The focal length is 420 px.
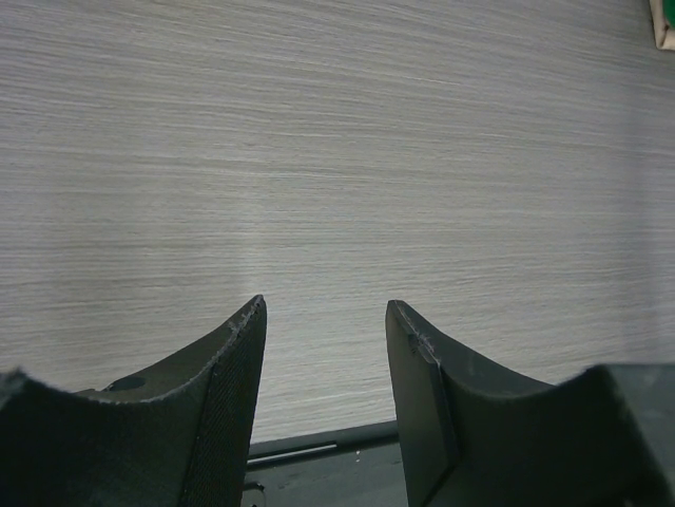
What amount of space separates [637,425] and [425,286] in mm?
371

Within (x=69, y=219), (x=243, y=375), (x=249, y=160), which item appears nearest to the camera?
(x=243, y=375)

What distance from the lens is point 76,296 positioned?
29.6 cm

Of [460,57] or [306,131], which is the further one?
[460,57]

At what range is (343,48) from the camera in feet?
1.267

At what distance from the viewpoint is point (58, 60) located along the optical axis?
0.995 feet

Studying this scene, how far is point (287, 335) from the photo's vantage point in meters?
0.349

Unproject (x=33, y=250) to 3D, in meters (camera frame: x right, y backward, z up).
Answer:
(-0.215, -0.289, 0.003)

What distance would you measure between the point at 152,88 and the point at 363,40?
0.652ft

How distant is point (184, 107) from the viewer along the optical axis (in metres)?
0.332

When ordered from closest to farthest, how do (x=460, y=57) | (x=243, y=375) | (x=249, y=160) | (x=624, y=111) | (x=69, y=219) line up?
(x=243, y=375), (x=69, y=219), (x=249, y=160), (x=460, y=57), (x=624, y=111)

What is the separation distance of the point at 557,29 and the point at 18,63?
54.5cm

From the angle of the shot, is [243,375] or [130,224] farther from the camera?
[130,224]

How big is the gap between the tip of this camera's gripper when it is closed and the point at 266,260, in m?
0.206

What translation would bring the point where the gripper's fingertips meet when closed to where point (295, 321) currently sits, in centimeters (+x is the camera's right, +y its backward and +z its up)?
(-3.3, -20.3, -3.8)

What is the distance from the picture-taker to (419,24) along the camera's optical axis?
41.9cm

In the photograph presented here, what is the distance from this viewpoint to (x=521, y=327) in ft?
1.434

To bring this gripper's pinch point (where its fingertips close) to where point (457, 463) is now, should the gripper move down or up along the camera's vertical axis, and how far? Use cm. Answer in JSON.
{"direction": "down", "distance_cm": 1.7}

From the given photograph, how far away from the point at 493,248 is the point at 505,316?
7.2 centimetres

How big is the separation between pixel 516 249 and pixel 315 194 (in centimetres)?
22.8

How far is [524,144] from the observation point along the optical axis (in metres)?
0.457

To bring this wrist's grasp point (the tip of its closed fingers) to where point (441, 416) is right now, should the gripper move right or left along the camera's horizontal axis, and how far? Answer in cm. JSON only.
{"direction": "right", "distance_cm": 2.3}

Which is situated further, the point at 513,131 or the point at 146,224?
the point at 513,131

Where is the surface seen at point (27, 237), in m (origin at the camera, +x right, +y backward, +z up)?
(-0.219, -0.288, 0.013)

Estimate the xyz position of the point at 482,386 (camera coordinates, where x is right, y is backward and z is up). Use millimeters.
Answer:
(25, -71, -22)

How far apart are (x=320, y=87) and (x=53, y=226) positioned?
0.799 ft

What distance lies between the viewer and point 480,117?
17.23 inches
